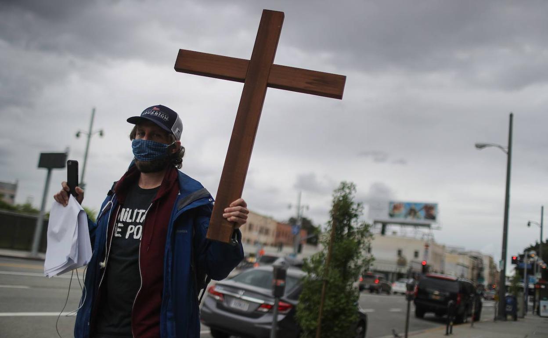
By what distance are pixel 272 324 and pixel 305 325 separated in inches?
20.5

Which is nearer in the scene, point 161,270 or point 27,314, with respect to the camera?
point 161,270

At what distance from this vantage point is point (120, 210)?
2811mm

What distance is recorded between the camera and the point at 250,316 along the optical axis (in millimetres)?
8297

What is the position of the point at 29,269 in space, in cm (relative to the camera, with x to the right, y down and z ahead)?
(-836, 343, 1669)

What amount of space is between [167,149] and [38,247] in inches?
1002

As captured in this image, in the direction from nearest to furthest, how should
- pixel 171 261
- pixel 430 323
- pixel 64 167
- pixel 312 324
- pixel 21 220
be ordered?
pixel 171 261, pixel 312 324, pixel 430 323, pixel 64 167, pixel 21 220

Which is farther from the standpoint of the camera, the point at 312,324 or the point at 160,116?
the point at 312,324

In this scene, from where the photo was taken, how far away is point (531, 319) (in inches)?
995

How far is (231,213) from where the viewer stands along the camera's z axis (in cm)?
232

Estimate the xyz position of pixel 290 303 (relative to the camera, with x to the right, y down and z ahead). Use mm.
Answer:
(282, 2310, 8359)

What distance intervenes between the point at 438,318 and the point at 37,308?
1840 centimetres

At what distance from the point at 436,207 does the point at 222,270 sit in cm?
7594

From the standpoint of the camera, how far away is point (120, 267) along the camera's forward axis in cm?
260

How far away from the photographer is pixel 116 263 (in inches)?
104

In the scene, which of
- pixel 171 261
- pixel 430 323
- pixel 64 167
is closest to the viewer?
pixel 171 261

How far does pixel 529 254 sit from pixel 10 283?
126 feet

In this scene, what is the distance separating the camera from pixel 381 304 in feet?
81.5

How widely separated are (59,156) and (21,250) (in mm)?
8354

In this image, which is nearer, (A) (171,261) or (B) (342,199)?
(A) (171,261)

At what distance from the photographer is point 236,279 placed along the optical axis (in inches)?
367

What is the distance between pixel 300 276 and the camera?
9.16 meters

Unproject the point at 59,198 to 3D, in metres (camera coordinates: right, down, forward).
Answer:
(-1.17, 0.16, 2.66)
